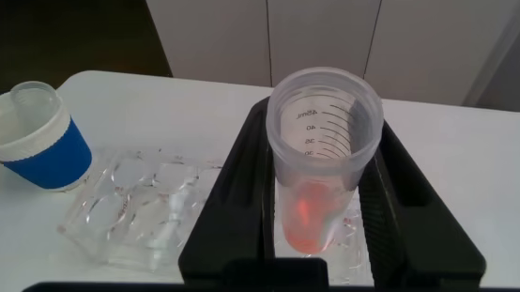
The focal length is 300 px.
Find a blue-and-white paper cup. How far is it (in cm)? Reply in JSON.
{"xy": [40, 137], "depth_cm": 26.5}
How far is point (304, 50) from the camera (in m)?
1.196
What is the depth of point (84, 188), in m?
0.326
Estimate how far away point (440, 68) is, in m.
0.935
